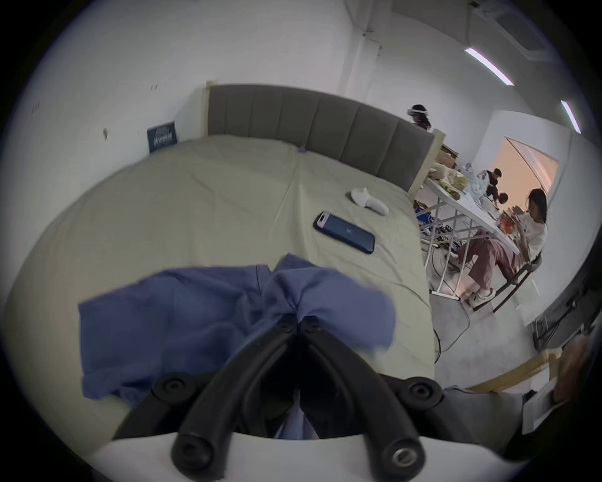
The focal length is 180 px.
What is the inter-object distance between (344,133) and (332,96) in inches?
6.51

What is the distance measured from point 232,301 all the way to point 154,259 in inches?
6.52

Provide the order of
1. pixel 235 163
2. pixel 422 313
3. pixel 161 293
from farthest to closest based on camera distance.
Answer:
pixel 235 163 → pixel 422 313 → pixel 161 293

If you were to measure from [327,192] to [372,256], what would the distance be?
0.244 m

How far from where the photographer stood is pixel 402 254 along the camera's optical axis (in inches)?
15.84

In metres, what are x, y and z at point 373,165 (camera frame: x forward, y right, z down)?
(0.653, 0.297, -0.313)

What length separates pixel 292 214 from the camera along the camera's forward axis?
402mm

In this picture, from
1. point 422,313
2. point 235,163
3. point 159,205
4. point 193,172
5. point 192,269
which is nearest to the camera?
point 192,269

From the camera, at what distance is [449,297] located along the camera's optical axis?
1.102 metres

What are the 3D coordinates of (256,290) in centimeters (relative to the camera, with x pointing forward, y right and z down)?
(23.8, -6.3, 6.8)

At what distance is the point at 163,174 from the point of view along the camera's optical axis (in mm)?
434

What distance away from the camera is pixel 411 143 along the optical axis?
0.539 metres

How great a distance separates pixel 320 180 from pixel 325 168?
0.100 metres

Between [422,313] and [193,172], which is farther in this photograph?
[193,172]

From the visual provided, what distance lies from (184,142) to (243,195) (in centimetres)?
68.2

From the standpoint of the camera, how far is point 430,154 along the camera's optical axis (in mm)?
537

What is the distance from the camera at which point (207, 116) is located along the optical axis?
754 millimetres

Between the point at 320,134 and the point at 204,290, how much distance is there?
704 millimetres

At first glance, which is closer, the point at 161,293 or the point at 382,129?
the point at 161,293

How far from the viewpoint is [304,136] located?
677 mm

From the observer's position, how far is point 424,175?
599mm

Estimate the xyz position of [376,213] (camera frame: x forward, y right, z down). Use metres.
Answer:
(0.510, 0.230, -0.086)

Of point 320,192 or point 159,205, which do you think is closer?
point 159,205
